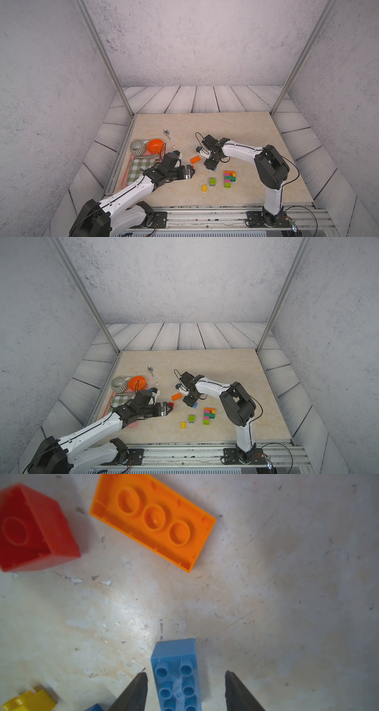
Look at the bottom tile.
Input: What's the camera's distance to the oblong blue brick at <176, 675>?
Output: Roughly 9.2 centimetres from the viewpoint.
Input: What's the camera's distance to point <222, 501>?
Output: Roughly 8.4 centimetres from the viewpoint.
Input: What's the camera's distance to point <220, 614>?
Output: Roughly 10.1 centimetres from the viewpoint.
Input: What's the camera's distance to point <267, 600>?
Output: Roughly 9.9 centimetres from the viewpoint.
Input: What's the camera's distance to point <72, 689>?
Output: Roughly 12.0 centimetres from the viewpoint.
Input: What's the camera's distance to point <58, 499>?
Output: Roughly 8.6 centimetres from the viewpoint.
